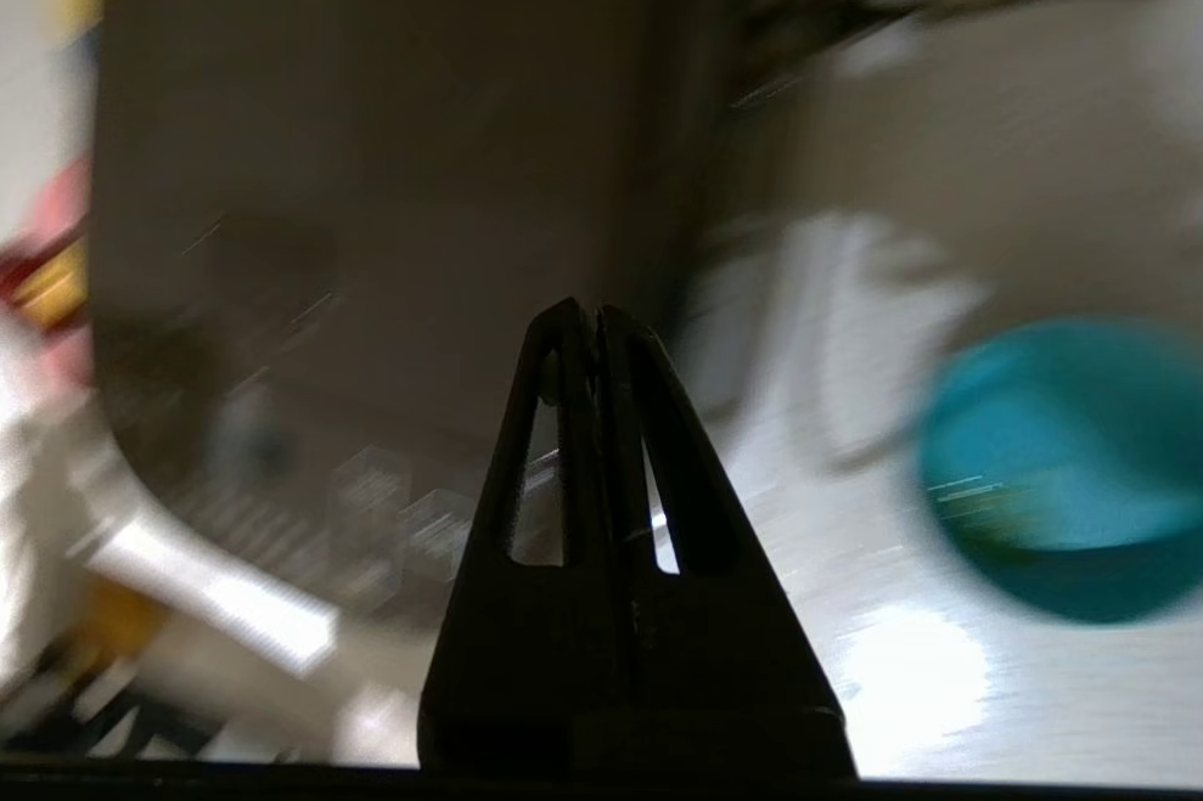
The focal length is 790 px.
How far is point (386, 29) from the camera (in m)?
0.236
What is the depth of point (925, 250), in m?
0.331
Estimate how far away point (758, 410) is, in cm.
37.1
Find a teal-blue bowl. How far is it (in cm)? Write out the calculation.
Location: (1089, 456)
Opposite edges: (1088, 320), (1088, 621)
Apparent size = 621 - 320 = 301 px
True size ~ 11.4 cm
Distance = focal length * true size / apparent size = 790 * 11.4 / 301 = 29.9 cm
